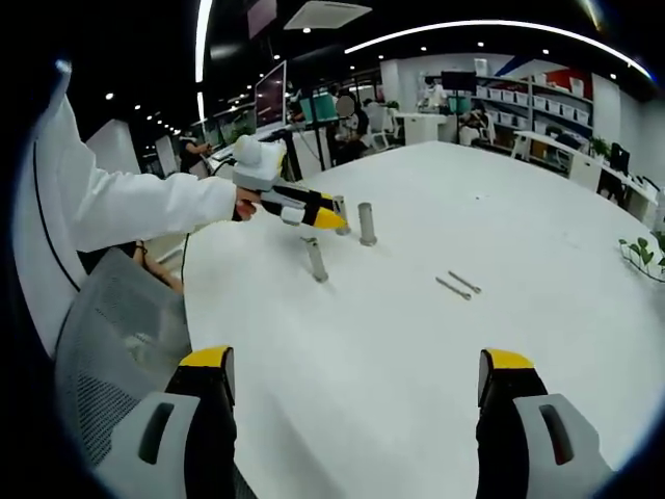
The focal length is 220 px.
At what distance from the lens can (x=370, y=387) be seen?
172 mm

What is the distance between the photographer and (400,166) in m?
0.65

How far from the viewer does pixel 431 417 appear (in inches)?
5.41

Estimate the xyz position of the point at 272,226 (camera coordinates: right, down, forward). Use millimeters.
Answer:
(-154, -60, 446)

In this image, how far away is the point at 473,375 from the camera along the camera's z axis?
157 millimetres

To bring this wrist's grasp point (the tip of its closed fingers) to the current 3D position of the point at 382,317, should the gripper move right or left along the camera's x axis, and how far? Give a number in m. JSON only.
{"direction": "right", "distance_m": 0.036}

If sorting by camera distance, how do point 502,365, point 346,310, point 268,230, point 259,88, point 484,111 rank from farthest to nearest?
point 484,111 > point 259,88 > point 268,230 > point 346,310 > point 502,365

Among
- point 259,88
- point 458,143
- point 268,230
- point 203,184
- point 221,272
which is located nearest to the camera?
point 203,184

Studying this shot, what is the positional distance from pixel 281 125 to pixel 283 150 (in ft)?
1.48

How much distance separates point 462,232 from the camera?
0.33 meters

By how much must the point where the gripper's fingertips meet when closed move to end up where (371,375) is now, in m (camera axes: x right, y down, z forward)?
(0.019, 0.050, 0.056)

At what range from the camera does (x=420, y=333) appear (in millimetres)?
208

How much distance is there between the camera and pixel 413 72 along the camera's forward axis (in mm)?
3877

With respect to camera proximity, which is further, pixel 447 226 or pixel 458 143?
pixel 458 143

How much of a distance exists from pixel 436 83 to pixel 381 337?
5.61m

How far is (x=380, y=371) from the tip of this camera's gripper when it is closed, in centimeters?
8.0

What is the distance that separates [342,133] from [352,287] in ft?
8.20

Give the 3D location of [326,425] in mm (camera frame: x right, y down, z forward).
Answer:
(-16, 146, 147)

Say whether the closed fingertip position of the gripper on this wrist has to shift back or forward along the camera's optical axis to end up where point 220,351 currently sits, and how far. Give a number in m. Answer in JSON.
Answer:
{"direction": "back", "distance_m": 0.035}

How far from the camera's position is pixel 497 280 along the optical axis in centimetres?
23.9

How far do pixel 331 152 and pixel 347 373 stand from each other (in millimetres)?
2390

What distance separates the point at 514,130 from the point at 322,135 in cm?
450.8

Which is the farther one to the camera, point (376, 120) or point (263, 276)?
point (376, 120)

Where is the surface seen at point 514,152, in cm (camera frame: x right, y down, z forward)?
(228.5, -138.2, 209.5)

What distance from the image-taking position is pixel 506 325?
187mm

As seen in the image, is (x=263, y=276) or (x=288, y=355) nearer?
(x=288, y=355)

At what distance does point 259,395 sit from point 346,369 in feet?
0.30
